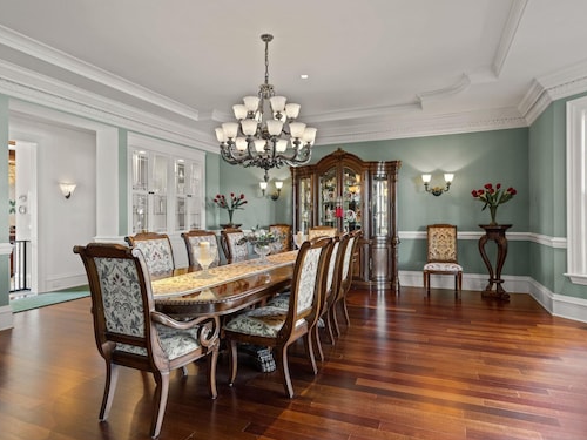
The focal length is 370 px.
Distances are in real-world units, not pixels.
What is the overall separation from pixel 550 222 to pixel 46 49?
5.64m

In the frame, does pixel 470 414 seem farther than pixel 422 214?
No

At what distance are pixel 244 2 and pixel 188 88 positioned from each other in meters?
2.19

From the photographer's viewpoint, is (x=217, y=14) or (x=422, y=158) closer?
(x=217, y=14)

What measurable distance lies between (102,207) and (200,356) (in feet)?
12.9

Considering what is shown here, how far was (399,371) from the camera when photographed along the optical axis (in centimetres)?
272

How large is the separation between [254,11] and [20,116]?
4.40 metres

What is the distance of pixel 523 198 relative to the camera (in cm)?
524

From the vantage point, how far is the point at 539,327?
12.0 feet

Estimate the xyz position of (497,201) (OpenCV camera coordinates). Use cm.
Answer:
(277, -26, 498)

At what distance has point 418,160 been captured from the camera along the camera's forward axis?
19.1ft

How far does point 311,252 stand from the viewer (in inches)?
93.4

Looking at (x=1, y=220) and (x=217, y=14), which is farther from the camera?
(x=1, y=220)

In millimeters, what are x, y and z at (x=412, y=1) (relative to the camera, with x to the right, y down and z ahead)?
(907, -1659, 2768)

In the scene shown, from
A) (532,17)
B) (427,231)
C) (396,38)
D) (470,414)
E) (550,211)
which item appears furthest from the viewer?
(427,231)

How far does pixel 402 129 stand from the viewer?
585cm

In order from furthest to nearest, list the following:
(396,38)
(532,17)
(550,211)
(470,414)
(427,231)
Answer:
1. (427,231)
2. (550,211)
3. (396,38)
4. (532,17)
5. (470,414)

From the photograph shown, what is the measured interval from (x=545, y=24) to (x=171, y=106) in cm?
447

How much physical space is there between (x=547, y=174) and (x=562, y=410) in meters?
3.05

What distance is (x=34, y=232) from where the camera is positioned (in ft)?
19.2

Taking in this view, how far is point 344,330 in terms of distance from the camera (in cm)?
371

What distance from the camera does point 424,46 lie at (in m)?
3.51

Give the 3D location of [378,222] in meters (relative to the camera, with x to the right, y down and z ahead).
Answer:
(1.33, 0.03, 5.73)
